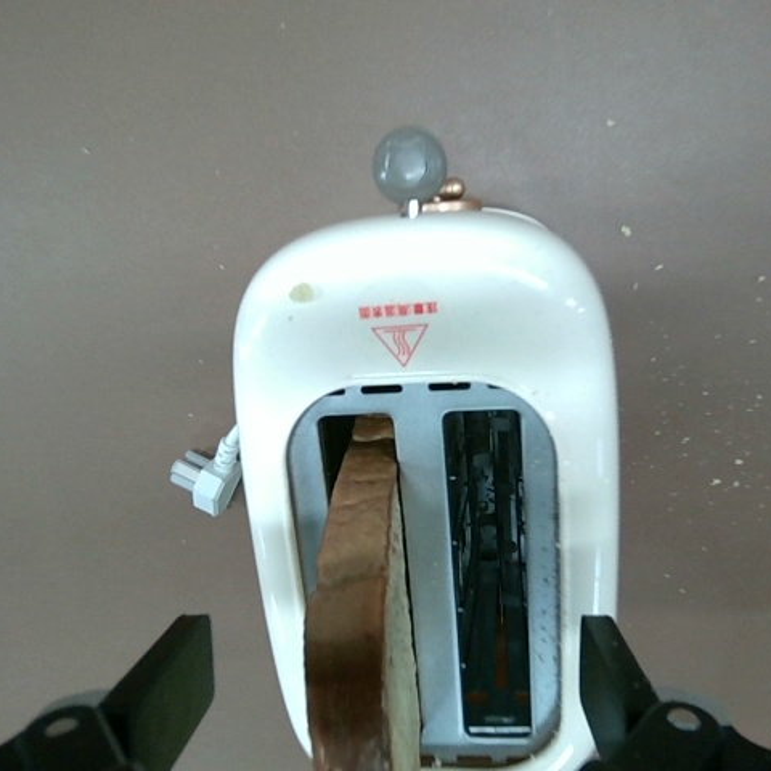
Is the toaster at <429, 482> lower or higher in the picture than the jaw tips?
higher
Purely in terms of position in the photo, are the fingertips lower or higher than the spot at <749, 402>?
lower
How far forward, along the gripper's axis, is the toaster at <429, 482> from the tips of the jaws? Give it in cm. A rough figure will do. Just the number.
5
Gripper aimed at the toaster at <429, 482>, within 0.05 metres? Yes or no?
yes
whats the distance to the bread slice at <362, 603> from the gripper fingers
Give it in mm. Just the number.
11
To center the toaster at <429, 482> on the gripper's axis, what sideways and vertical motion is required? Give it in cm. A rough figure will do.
right by 1 / up by 3
